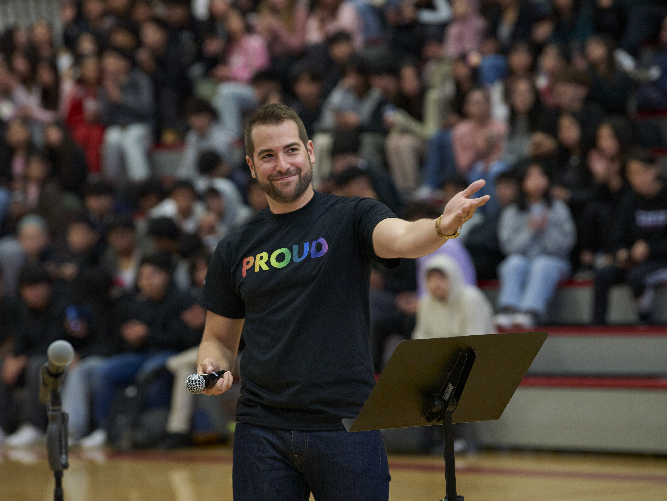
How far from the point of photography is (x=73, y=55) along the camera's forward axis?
83.7ft

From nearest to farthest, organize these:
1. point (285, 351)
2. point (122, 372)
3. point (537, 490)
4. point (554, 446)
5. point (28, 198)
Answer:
point (285, 351), point (537, 490), point (554, 446), point (122, 372), point (28, 198)

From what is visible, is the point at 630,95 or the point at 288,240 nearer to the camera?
the point at 288,240

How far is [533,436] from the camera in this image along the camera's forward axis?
13319mm

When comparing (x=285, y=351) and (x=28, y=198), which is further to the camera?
(x=28, y=198)

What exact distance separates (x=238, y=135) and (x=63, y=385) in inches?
216

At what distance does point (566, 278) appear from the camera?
587 inches

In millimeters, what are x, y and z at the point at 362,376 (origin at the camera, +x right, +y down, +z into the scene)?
(87, 375, 5359)

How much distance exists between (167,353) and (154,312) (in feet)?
1.68

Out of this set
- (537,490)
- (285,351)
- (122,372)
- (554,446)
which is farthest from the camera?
(122,372)

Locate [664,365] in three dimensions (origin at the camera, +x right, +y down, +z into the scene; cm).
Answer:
(243, 84, 1318)

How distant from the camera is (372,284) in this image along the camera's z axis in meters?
15.6

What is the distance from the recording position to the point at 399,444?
13.3 m

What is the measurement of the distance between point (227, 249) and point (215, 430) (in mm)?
9787

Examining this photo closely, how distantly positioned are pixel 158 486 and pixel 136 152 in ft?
34.7

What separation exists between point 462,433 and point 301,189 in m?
8.27

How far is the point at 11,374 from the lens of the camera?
679 inches

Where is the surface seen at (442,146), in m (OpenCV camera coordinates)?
(1.09, -1.04, 18.03)

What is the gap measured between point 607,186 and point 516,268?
4.06 feet

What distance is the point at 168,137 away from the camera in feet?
74.7

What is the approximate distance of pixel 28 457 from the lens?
15.0 m

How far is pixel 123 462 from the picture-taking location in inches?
547

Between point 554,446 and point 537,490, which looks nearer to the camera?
point 537,490
